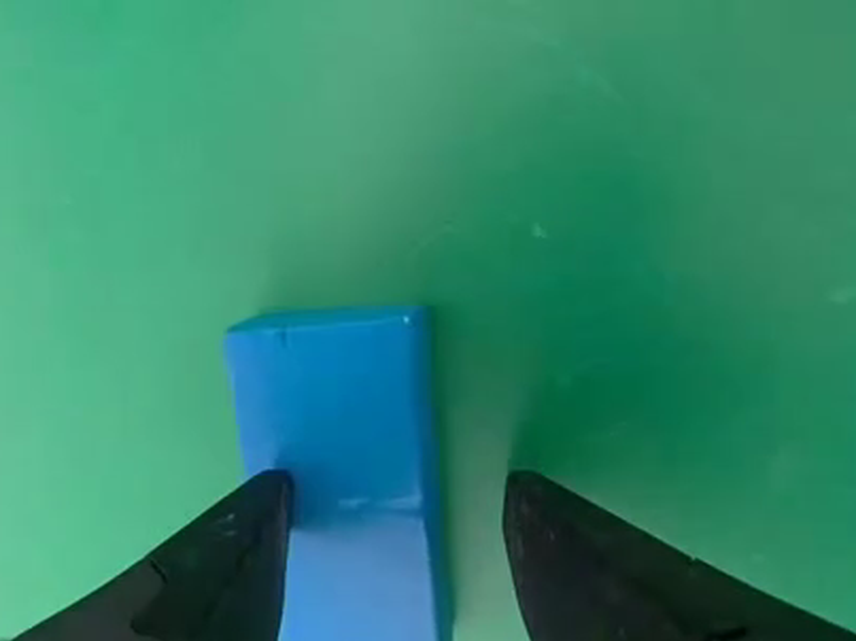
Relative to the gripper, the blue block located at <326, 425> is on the left.
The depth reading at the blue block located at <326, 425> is 10 centimeters.
